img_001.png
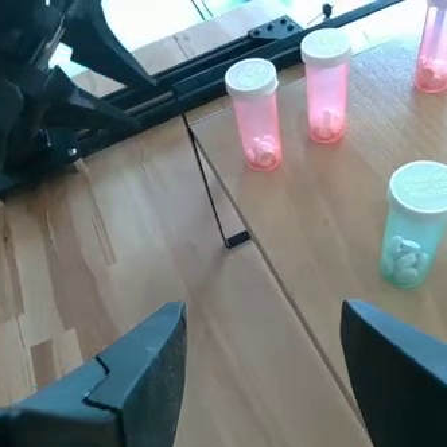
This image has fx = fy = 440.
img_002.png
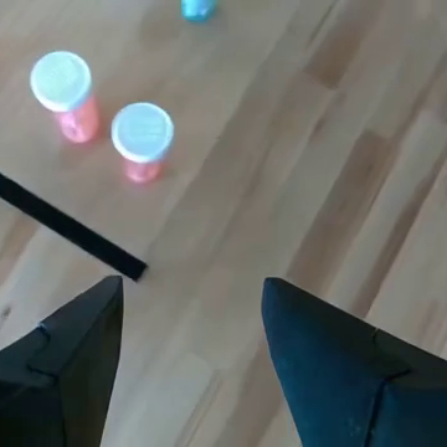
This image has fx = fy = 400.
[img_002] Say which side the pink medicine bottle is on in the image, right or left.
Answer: left
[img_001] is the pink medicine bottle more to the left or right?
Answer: right
